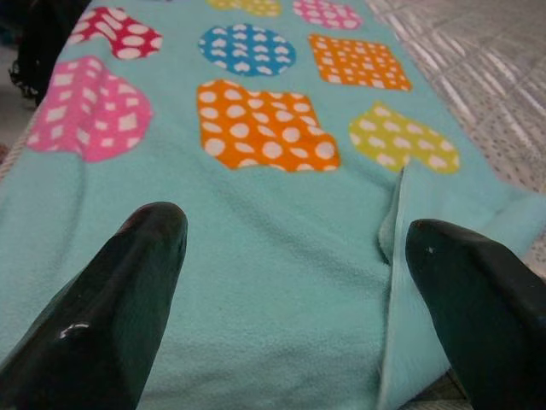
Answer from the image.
[INFO] distance camera to the spot at [281, 213]: 27.6 cm
[INFO] depth reading for the spot at [15, 61]: 88.8 cm
[INFO] range to the spot at [193, 155]: 30.2 cm
[INFO] closest between the spot at [529, 284] and the spot at [443, 91]: the spot at [529, 284]
[INFO] the spot at [15, 61]–the spot at [150, 261] distance: 110.5 cm
[INFO] viewer distance to the spot at [150, 261]: 7.3 cm
[INFO] the spot at [101, 265] / the spot at [443, 91] distance: 53.8 cm
